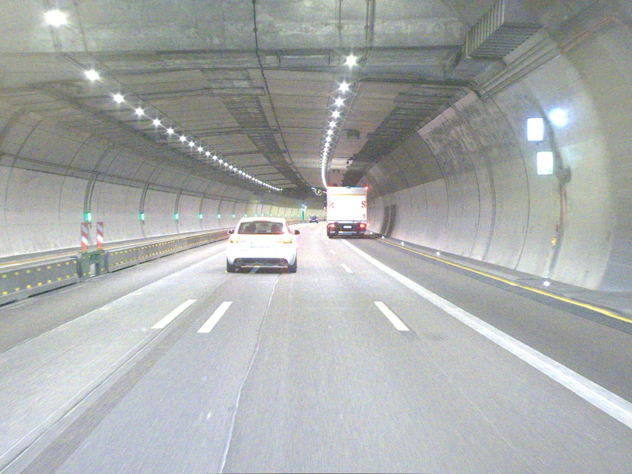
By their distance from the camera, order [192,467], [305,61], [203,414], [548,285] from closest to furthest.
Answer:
[192,467], [203,414], [548,285], [305,61]

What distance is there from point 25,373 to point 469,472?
5.91 meters

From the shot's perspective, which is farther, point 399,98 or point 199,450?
point 399,98

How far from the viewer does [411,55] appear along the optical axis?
3285 cm

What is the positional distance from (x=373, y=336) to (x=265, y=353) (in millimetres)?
2375

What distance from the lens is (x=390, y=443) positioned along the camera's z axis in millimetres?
9105

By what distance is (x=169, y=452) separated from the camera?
28.3ft

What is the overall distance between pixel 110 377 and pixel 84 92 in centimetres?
2676

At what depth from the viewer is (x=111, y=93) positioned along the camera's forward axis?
129 ft

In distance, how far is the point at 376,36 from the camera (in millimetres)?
30773

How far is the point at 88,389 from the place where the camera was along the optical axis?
11.7 m

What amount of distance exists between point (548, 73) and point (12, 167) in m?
20.8

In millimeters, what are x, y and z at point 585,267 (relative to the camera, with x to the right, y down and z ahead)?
(5665, 642, 28481)

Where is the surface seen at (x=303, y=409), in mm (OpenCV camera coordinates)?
(-99, 1353, 10698)

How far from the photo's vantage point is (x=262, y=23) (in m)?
30.2

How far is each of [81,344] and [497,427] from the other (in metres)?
7.61

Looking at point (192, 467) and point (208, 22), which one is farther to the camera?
point (208, 22)

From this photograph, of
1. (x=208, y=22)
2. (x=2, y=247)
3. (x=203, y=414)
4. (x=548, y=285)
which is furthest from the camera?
(x=2, y=247)

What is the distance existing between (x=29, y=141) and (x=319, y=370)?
107 ft

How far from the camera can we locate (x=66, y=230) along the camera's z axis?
2109 inches

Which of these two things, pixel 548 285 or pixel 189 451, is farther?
pixel 548 285

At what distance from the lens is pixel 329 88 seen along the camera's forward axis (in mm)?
40193

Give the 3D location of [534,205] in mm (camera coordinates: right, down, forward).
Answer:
(5860, -830, 36374)
